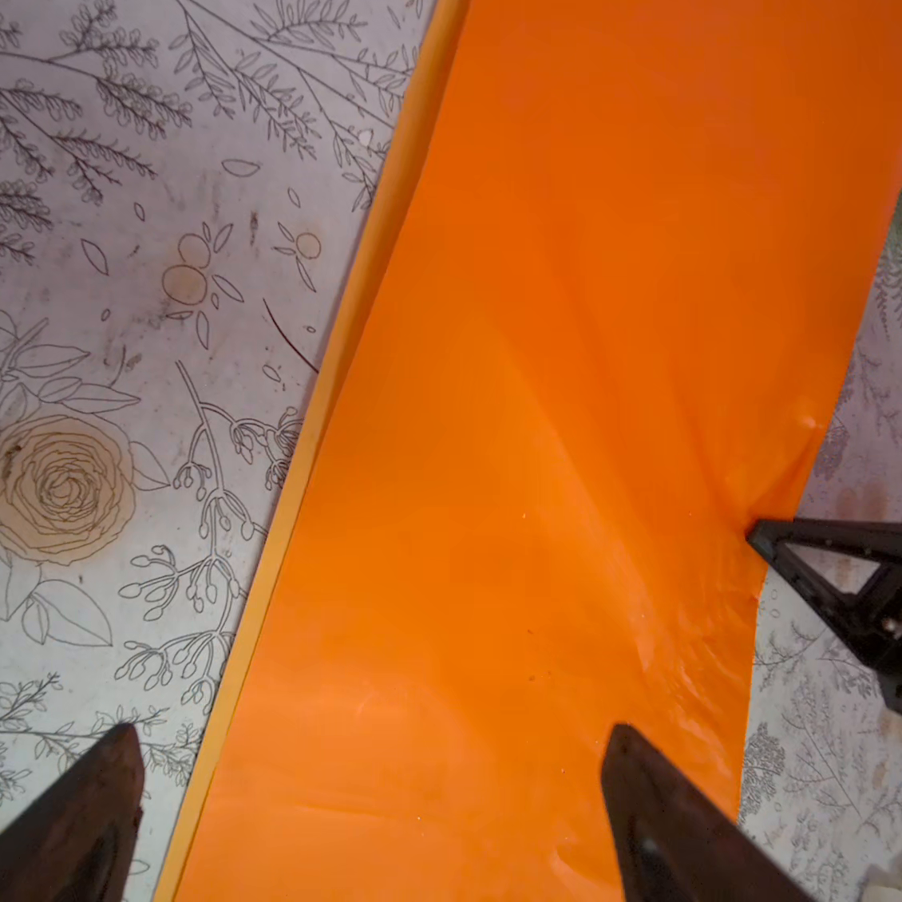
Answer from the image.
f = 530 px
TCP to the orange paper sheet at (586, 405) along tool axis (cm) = 14
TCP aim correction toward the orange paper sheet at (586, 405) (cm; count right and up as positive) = [9, 0]
